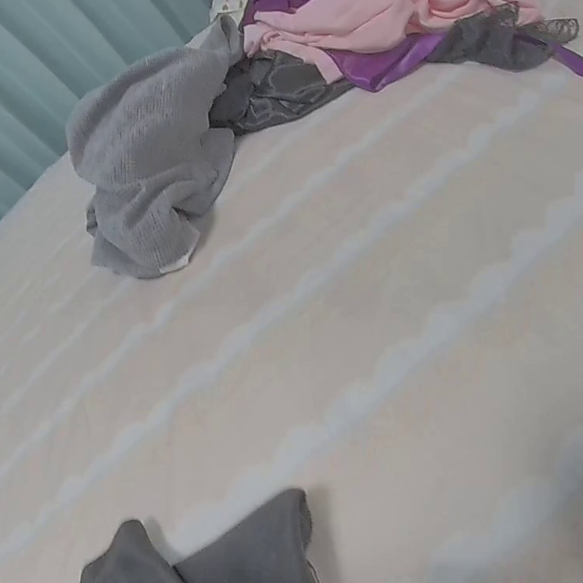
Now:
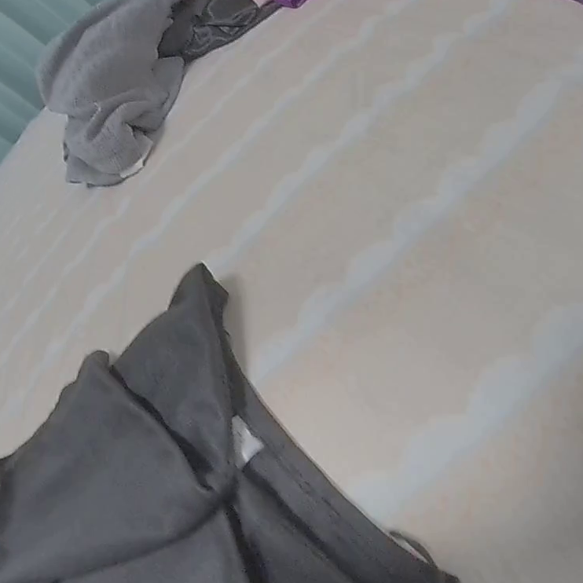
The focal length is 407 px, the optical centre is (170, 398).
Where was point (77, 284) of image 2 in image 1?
[102, 407]
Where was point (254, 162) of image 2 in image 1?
[351, 302]
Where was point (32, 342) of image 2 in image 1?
[42, 465]
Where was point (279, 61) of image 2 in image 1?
[365, 160]
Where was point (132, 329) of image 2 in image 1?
[182, 505]
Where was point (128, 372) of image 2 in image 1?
out of view
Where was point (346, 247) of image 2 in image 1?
[491, 475]
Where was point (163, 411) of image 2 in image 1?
out of view
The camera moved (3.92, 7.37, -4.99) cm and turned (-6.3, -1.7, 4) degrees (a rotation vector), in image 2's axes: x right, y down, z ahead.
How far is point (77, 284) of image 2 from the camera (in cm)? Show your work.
Same point in image 1: (102, 407)
Lens distortion: small
Corrected for the turn = (102, 407) rotated by (6.3, 1.7, -4) degrees = (113, 367)
Shift in y = 367 - 284 = 83 px
Pixels from centre = 367 - 398 = -31 px
Depth = (focal length * move down - pixels from centre * move ahead) / shift = (407 * 7.37 - (-31) * (-4.99)) / 83 = (2999.59 - 154.69) / 83 = 2844.9 / 83 = 34.3 cm
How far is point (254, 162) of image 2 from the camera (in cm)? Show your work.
Same point in image 1: (351, 302)
Lens distortion: too large to triangulate
Depth by eye ~ 23.3 cm
